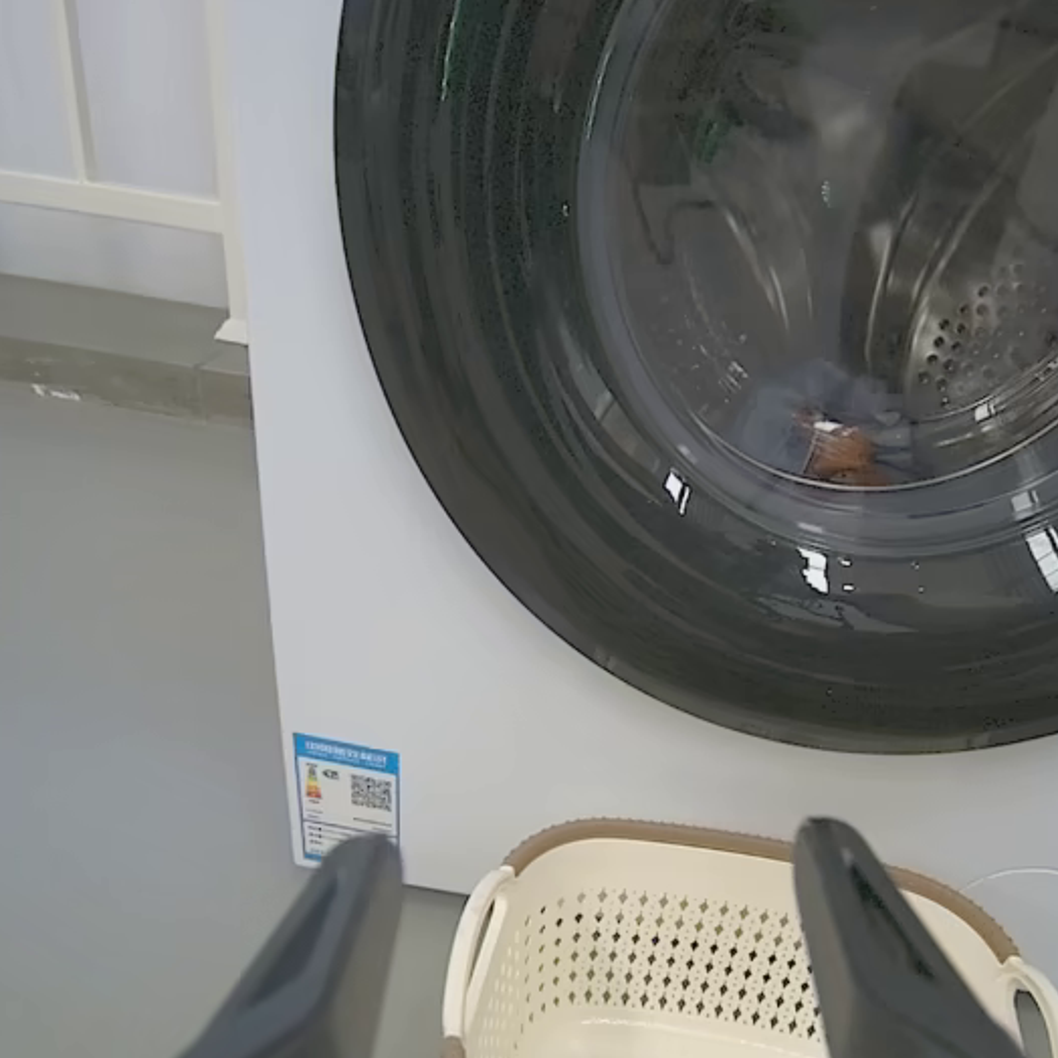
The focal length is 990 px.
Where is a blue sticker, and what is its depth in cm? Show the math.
Location: (342, 794)
Edges: (295, 797), (400, 797)
Size in pixels = 400 − 295 = 105 px
Physical size ≈ 6.8 cm
Distance = focal length × physical size ÷ size in pixels = 990 × 6.8 ÷ 105 = 64.1 cm
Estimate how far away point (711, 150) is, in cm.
42.7
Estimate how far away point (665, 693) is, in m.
0.51
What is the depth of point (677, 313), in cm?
46.0
